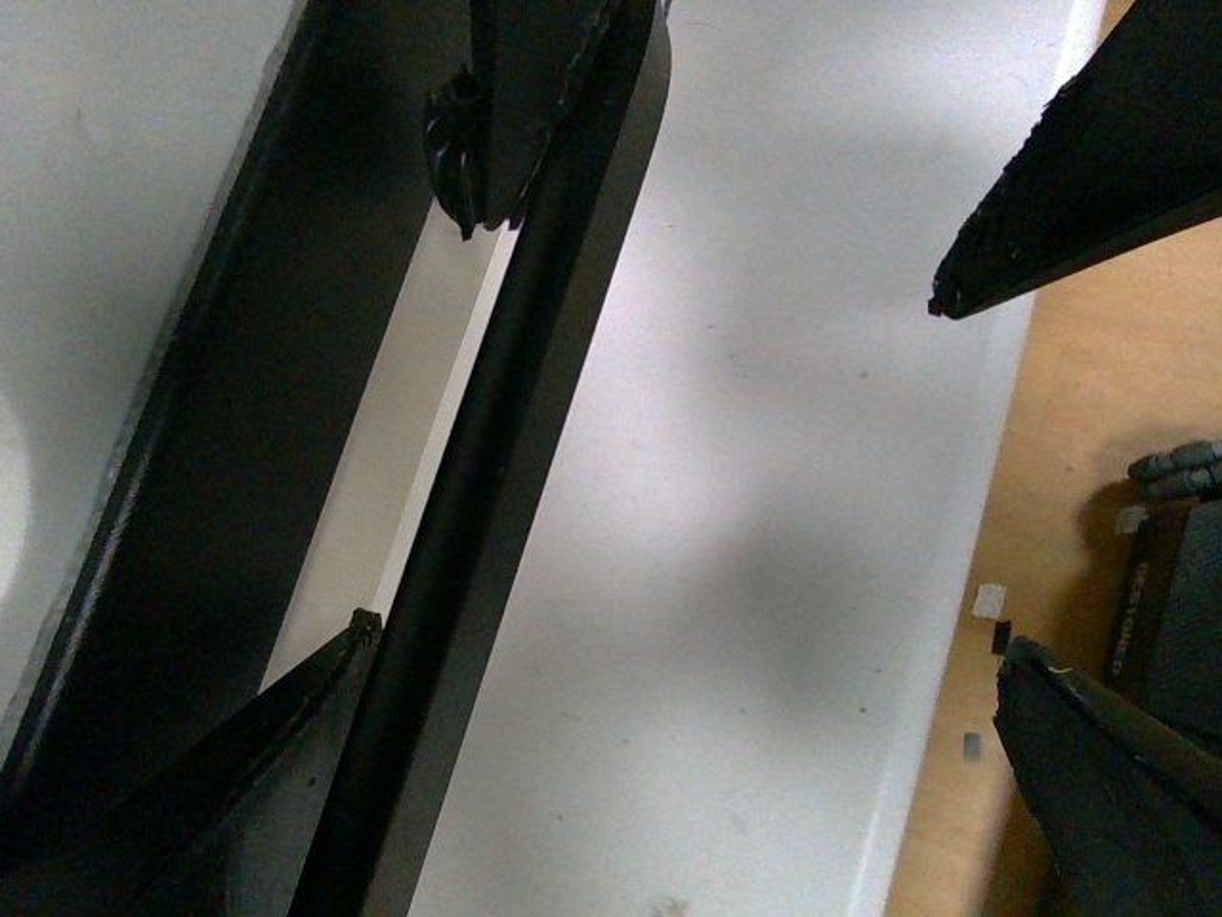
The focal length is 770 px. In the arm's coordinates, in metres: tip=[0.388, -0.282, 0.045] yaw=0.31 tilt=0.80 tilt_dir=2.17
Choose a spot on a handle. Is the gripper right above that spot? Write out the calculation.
Handle: pixel (518, 442)
Going straight down, the gripper lands at: (757, 642)
Error right in the picture ~ -0.014 m
Error up in the picture ~ 0.020 m
Picture right, in the arm's axes = (cos(yaw), sin(yaw)) = (cos(0.31), sin(0.31)) = (0.952, 0.305)
Picture up, in the arm's axes = (-sin(yaw), cos(yaw)) = (-0.305, 0.952)
Move = error right * picture right + error up * picture up = -0.014 * (0.952, 0.305) + 0.020 * (-0.305, 0.952) = (-0.019, 0.015) m
Target = tip + move = (0.388, -0.282) + (-0.019, 0.015) = (0.369, -0.267) m
Length of the move = sqrt((-0.019)**2 + 0.015**2) = 0.024 m
Lined up (within 0.02 m)? 0.024 >= 0.02, so no
